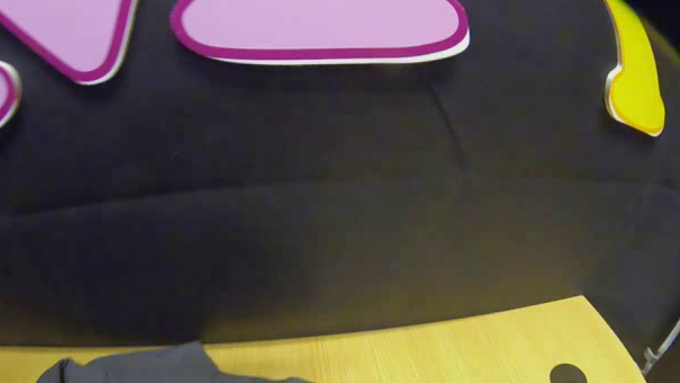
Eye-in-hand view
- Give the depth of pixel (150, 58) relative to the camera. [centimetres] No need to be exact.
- 16 cm
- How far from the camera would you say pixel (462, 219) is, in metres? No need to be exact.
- 0.29 m
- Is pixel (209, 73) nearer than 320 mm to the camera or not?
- yes
